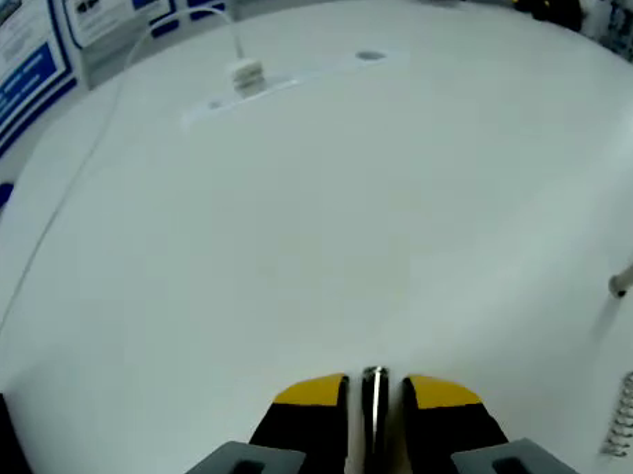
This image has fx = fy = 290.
Operator: Distance from camera to pixel x=213, y=267 minus distance to pixel x=253, y=335: what is it in cm?
Robot: 2.8 cm
Operator: how far past pixel x=508, y=290 is pixel x=519, y=165, depth-wise
Answer in cm.
Robot: 5.5 cm
Operator: 7.6 cm — is pixel x=465, y=213 closer than that to the camera?
Robot: no
Operator: Compare the depth of pixel x=575, y=127 and pixel x=186, y=269; which is closer to the camera?
Robot: pixel x=186, y=269
Operator: What distance is there between pixel x=465, y=213 and pixel x=508, y=290 in cm?
Robot: 5.8 cm
